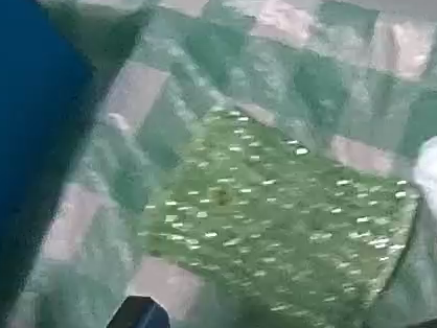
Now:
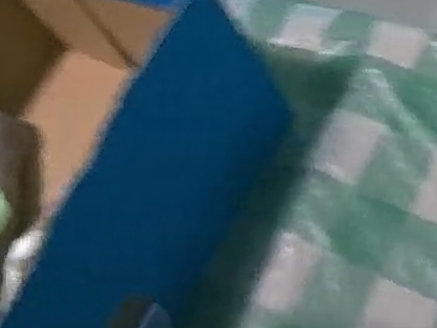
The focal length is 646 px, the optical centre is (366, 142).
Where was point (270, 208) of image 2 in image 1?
[64, 161]
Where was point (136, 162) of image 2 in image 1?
out of view
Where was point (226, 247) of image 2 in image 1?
[25, 202]
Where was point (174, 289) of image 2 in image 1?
out of view
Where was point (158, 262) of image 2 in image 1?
out of view
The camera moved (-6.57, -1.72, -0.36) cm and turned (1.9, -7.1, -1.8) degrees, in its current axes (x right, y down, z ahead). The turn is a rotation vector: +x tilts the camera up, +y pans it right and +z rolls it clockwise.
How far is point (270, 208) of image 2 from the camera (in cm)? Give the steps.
Match in image 1: (64, 161)
Lens distortion: too large to triangulate
Depth: about 31.1 cm
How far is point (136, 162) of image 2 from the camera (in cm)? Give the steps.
Match in image 1: out of view, so can't triangulate
Depth: about 24.4 cm
